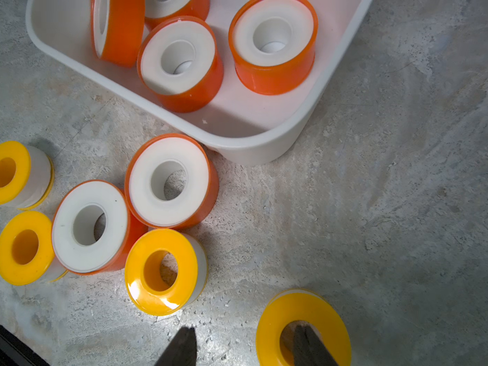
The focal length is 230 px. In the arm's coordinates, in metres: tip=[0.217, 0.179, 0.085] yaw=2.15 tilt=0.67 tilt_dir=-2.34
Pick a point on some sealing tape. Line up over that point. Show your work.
Sealing tape: at (273, 29)
Spot straight below the gripper: (259, 300)
Offset right in the picture ≈ 0.014 m
Offset up in the picture ≈ 0.199 m
Picture right, in the arm's axes = (cos(yaw), sin(yaw)) = (cos(2.15), sin(2.15)) = (-0.547, 0.837)
Picture up, in the arm's axes = (-sin(yaw), cos(yaw)) = (-0.837, -0.547)
Move = offset right × picture right + offset up × picture up = 0.014 × (-0.547, 0.837) + 0.199 × (-0.837, -0.547) = (-0.174, -0.097) m
Target = tip + move = (0.217, 0.179) + (-0.174, -0.097) = (0.043, 0.082) m
Length of the move = √((-0.174)² + (-0.097)²) = 0.199 m
Lined up before the move (within 0.02 m)? 0.199 ≥ 0.02, so no
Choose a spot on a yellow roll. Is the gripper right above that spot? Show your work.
Yellow roll: at (25, 259)
Spot straight below the gripper: (259, 300)
Offset right in the picture ≈ -0.201 m
Offset up in the picture ≈ 0.024 m
Picture right, in the arm's axes = (cos(yaw), sin(yaw)) = (cos(2.15), sin(2.15)) = (-0.547, 0.837)
Picture up, in the arm's axes = (-sin(yaw), cos(yaw)) = (-0.837, -0.547)
Move = offset right × picture right + offset up × picture up = -0.201 × (-0.547, 0.837) + 0.024 × (-0.837, -0.547) = (0.090, -0.181) m
Target = tip + move = (0.217, 0.179) + (0.090, -0.181) = (0.307, -0.002) m
Length of the move = √(0.090² + (-0.181)²) = 0.202 m
Lined up (within 0.02 m)? 0.202 ≥ 0.02, so no
